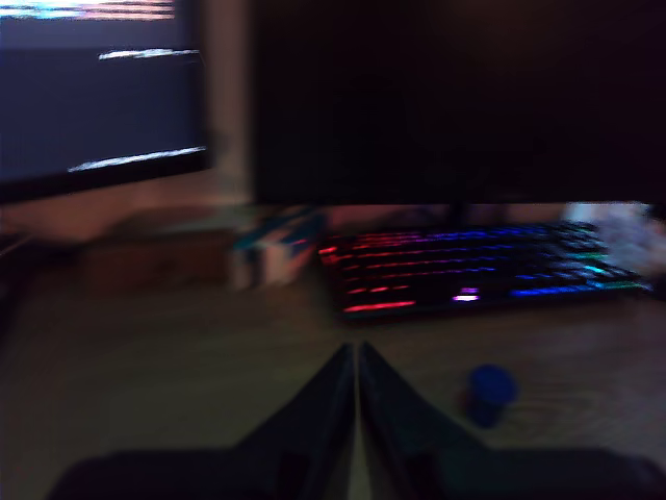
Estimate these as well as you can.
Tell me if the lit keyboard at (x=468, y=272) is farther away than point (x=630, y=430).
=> yes
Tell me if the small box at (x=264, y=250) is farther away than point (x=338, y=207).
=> no
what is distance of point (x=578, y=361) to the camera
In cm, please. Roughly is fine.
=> 45 cm
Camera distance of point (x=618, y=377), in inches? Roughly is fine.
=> 17 in
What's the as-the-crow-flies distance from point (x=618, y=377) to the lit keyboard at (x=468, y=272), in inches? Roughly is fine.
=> 7 in
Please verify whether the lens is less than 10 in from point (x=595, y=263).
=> no
